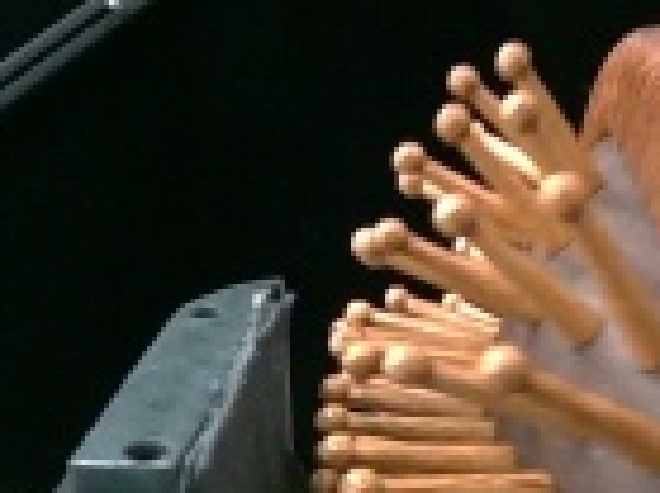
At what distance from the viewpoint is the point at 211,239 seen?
1.318 meters

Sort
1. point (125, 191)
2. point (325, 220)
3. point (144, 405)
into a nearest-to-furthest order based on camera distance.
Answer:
point (144, 405), point (125, 191), point (325, 220)

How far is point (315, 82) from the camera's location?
1.383 meters

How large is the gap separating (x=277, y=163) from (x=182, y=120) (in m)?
0.133

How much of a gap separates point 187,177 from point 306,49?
0.775 feet

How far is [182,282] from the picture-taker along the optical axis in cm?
130.3

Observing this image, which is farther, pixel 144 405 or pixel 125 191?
pixel 125 191

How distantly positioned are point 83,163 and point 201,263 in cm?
18.5

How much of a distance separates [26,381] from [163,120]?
0.350 m

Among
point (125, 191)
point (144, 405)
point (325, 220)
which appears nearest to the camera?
point (144, 405)

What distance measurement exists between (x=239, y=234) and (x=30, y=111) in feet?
0.936

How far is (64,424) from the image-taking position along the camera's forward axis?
1.243m

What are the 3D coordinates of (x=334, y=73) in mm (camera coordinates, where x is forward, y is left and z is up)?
(1394, -10, 230)

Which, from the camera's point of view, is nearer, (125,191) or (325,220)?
(125,191)

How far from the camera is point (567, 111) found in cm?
149.2

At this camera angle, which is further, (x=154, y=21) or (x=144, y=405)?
(x=154, y=21)

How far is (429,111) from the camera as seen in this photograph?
56.97 inches

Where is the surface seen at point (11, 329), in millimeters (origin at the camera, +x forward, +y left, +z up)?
(1221, 359, -97)

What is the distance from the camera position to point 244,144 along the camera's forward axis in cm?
133.8

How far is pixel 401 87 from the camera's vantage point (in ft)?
4.695

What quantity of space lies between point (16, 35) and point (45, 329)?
1.107 feet

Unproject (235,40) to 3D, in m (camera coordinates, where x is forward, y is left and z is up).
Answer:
(1.339, 0.115, 0.260)

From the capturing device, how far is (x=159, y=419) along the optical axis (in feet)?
0.276
